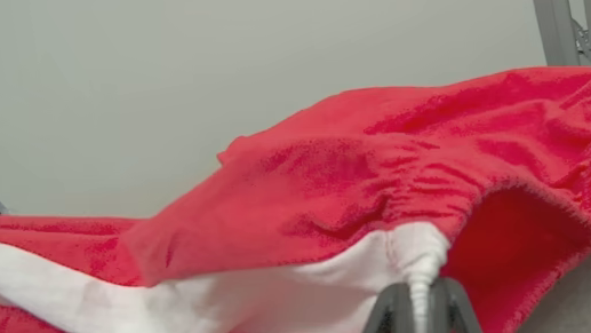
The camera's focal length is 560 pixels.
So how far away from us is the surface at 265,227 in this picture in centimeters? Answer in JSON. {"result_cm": 13.5}
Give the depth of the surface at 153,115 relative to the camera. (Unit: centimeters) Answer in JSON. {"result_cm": 86.9}
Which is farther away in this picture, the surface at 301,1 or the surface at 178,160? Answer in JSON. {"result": "surface at 178,160"}
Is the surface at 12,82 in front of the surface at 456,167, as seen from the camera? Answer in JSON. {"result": false}
